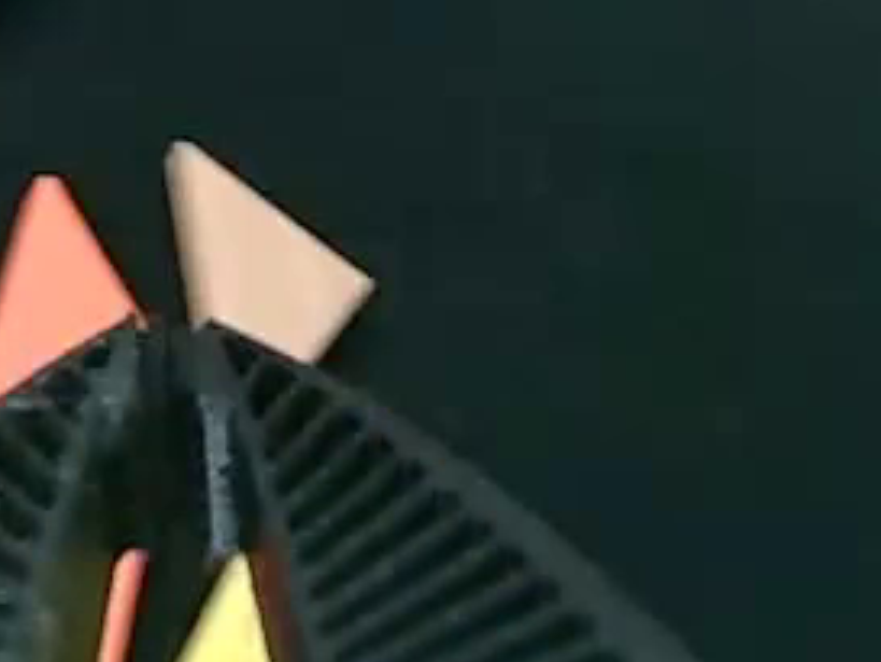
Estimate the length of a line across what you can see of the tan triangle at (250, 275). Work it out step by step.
Physical size ≈ 2.9 cm
Opposite edges: (172, 215), (333, 339)
Size in the image = √((333 - 172)² + (339 - 215)²) = 203 px
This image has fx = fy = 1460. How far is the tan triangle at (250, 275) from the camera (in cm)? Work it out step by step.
Distance from the camera = focal length · physical size / size in the image = 1460 · 2.9 / 203 = 20.9 cm
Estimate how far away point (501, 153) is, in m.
0.234
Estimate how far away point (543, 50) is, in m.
0.248
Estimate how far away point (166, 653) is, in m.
0.180
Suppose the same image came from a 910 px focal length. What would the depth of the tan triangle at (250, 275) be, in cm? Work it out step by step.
Distance from the camera = focal length · physical size / size in the image = 910 · 2.9 / 203 = 13.0 cm
